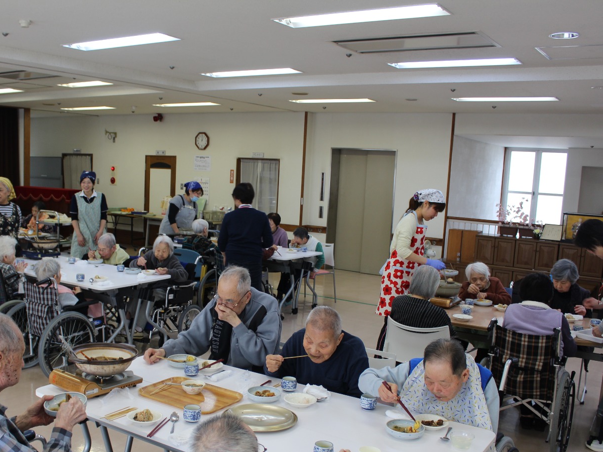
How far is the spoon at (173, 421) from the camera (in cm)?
245.7
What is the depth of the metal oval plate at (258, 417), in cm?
249.8
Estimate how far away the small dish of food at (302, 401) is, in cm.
267.8
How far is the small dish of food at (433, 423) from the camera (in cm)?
246.3
